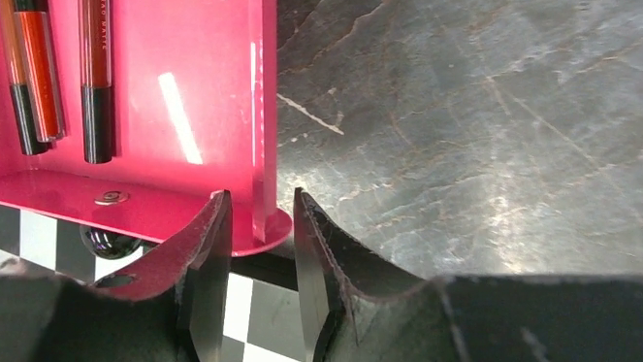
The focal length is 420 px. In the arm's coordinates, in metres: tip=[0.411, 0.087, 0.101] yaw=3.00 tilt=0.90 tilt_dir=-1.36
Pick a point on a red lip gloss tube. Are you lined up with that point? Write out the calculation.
Red lip gloss tube: at (33, 38)
Where the gripper would land if lowered straight down: (263, 200)
Gap right in the picture ≈ -0.129 m
Gap up in the picture ≈ 0.070 m
Picture right, in the arm's axes = (cos(yaw), sin(yaw)) = (cos(3.00), sin(3.00)) = (-0.990, 0.141)
Picture up, in the arm's axes = (-sin(yaw), cos(yaw)) = (-0.141, -0.990)
Move = gap right × picture right + gap up × picture up = -0.129 × (-0.990, 0.141) + 0.070 × (-0.141, -0.990) = (0.118, -0.087) m
Goal = tip + move = (0.411, 0.087) + (0.118, -0.087) = (0.529, 0.000) m
Distance to move = √(0.118² + (-0.087)²) = 0.147 m
Lined up (within 0.02 m)? 0.147 ≥ 0.02, so no
